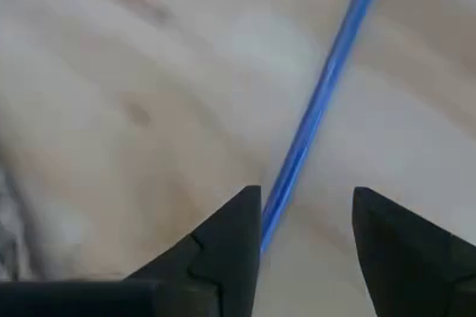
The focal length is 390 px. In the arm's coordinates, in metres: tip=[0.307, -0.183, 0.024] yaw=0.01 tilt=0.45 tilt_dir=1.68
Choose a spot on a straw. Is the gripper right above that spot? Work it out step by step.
Straw: pixel (330, 76)
Where the gripper would land: (305, 195)
Error right in the image ≈ 0.009 m
Error up in the image ≈ 0.044 m
Image right, in the arm's axes = (cos(yaw), sin(yaw)) = (cos(0.01), sin(0.01)) = (1.000, 0.010)
Image up, in the arm's axes = (-sin(yaw), cos(yaw)) = (-0.010, 1.000)
Move = error right · image right + error up · image up = 0.009 · (1.000, 0.010) + 0.044 · (-0.010, 1.000) = (0.009, 0.044) m
New position = tip + move = (0.307, -0.183) + (0.009, 0.044) = (0.316, -0.139) m
Length of the move = √(0.009² + 0.044²) = 0.045 m
Lined up (within 0.02 m)? 0.045 ≥ 0.02, so no
